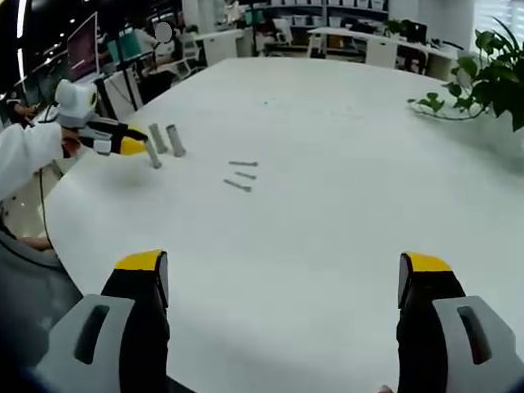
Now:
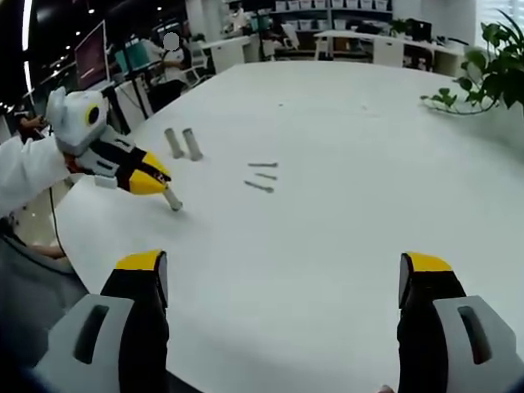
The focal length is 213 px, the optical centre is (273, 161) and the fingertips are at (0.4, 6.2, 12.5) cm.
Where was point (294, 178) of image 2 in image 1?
[276, 177]
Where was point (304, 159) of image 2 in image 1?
[285, 159]
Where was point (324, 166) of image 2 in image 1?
[305, 167]
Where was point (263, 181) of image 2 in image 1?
[242, 180]
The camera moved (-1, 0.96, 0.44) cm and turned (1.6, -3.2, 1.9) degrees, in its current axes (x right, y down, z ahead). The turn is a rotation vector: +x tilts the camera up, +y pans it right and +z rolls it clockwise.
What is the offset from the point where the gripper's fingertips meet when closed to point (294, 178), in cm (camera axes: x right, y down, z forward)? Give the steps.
Match in image 1: (276, 177)
Lens distortion: small
Corrected for the turn = (276, 177) rotated by (-1.6, 3.2, -1.9) degrees = (289, 183)
Shift in x = 289 - 294 = -5 px, too small to triangulate
Depth ≈ 32.8 cm
Right of the camera = (x - centre x) × depth / focal length = (294 - 273) × 32.8 / 213 = 3.2 cm
Down from the camera = (y - centre y) × depth / focal length = (178 - 161) × 32.8 / 213 = 2.6 cm
From the fingertips = (right, down, depth) - fingertips = (3.2, 2.6, 32.8) - (0.4, 6.2, 12.5) = (2.8, -3.6, 20.3) cm
If I closed now, would that point be between the fingertips? no
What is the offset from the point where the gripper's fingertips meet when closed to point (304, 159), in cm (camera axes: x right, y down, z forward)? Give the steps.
Match in image 1: (285, 159)
Lens distortion: small
Corrected for the turn = (285, 159) rotated by (-1.6, 3.2, -1.9) degrees = (297, 164)
Shift in x = 297 - 304 = -7 px, too small to triangulate
Depth ≈ 36.3 cm
Right of the camera = (x - centre x) × depth / focal length = (304 - 273) × 36.3 / 213 = 5.3 cm
Down from the camera = (y - centre y) × depth / focal length = (159 - 161) × 36.3 / 213 = -0.3 cm
From the fingertips = (right, down, depth) - fingertips = (5.3, -0.3, 36.3) - (0.4, 6.2, 12.5) = (4.9, -6.5, 23.8) cm
If I closed now, would that point be between the fingertips? no
